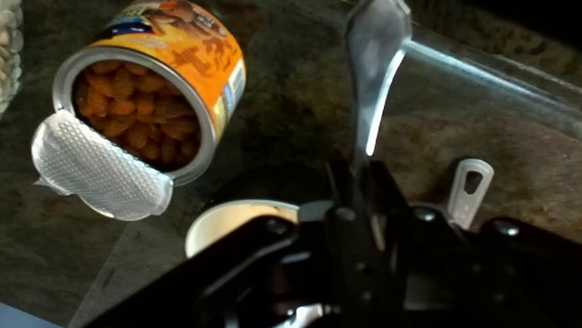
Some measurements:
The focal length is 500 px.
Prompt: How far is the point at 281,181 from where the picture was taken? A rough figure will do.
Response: approx. 27 cm

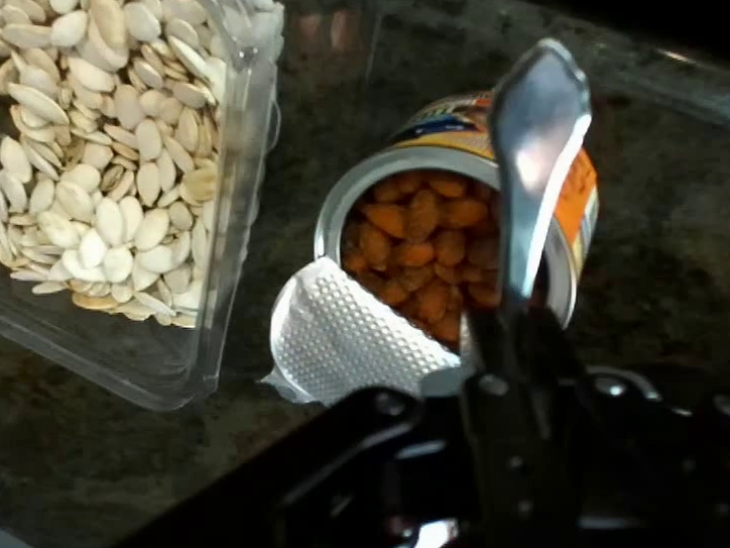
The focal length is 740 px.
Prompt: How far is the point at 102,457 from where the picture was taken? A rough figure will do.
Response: approx. 47 cm

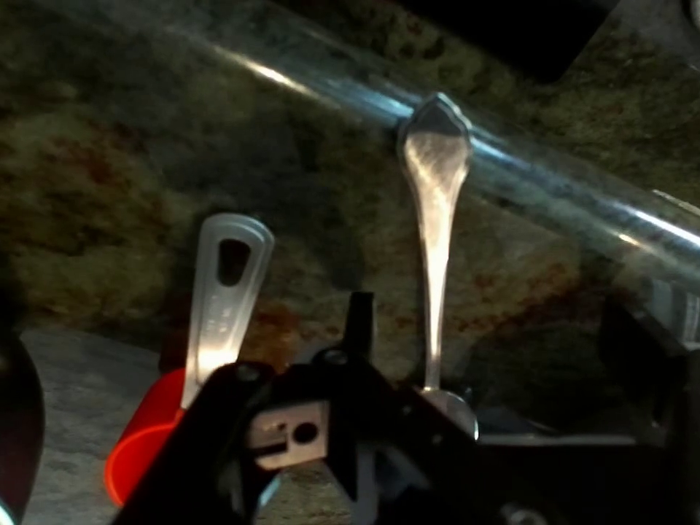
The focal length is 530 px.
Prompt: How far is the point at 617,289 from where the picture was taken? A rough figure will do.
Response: approx. 17 cm

